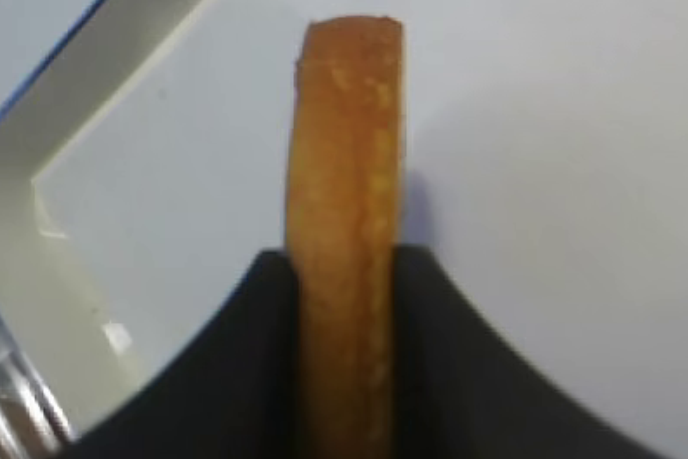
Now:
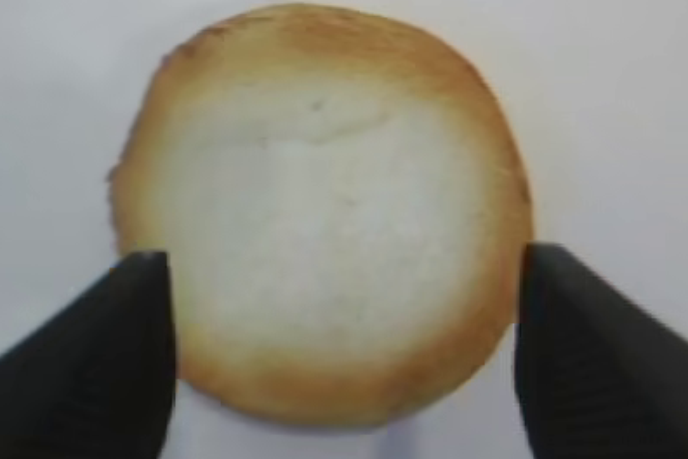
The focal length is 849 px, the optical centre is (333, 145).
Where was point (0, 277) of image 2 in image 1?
hidden
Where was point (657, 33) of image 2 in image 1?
out of view
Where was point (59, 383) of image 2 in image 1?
on the gripper
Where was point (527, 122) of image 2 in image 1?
out of view
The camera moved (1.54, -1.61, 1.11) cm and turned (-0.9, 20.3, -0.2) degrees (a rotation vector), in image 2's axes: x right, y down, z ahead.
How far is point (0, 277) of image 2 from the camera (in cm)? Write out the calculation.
Same point in image 1: hidden, so can't triangulate
Estimated depth ≈ 20.9 cm
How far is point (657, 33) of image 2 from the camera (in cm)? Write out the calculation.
Same point in image 1: out of view, so can't triangulate
Estimated depth ≈ 19.9 cm
